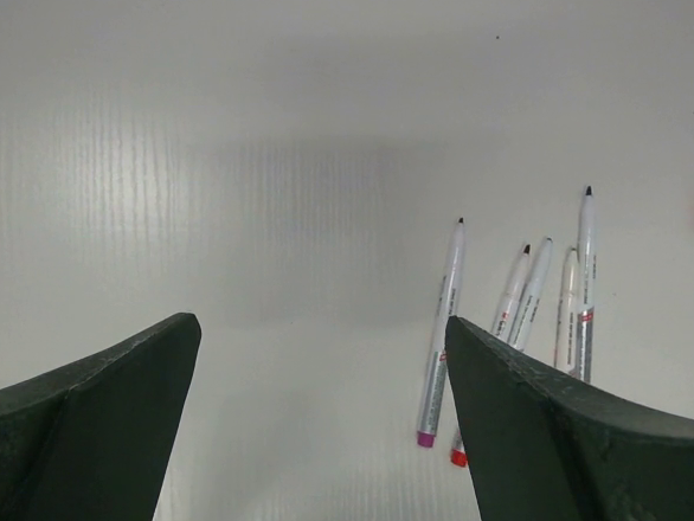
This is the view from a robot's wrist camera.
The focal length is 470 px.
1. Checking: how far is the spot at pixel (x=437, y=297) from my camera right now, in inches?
10.6
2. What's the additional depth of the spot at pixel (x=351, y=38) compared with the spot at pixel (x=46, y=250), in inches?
1.8
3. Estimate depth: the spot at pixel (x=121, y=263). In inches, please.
9.5
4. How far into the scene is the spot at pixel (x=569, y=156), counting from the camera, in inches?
11.8
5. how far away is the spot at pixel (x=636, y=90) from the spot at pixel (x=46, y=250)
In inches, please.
14.8
